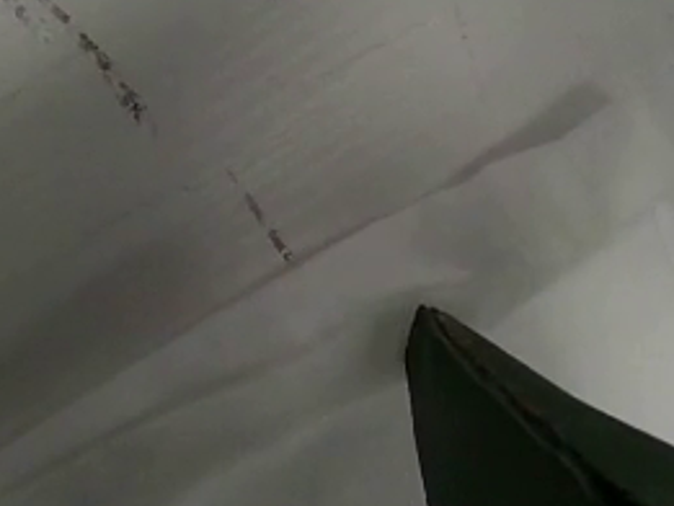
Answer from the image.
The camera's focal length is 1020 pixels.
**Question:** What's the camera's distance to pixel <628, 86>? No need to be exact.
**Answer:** Approx. 17 cm

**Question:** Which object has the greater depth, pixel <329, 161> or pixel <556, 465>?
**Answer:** Pixel <329, 161>

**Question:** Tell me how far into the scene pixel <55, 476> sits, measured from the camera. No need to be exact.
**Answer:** Approx. 16 cm

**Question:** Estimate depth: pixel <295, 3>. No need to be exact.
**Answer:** Approx. 15 cm

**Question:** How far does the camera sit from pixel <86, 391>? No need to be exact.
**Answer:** Approx. 15 cm

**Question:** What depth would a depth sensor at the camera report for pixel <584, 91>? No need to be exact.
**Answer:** Approx. 16 cm

